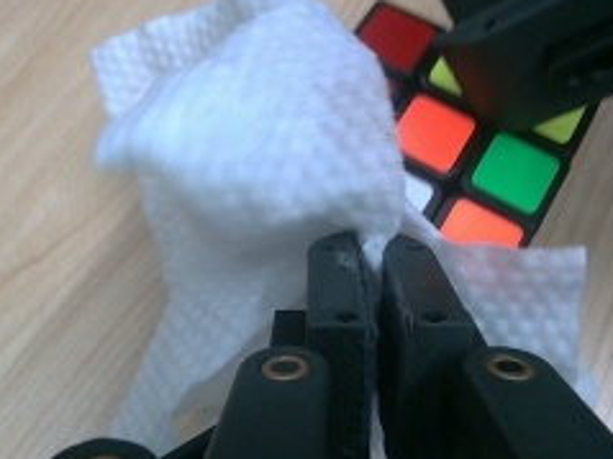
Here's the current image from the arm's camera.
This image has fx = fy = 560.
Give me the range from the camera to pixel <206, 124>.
Roughly 9.1 cm
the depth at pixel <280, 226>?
Roughly 8.9 cm
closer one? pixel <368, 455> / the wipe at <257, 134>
Pixel <368, 455>
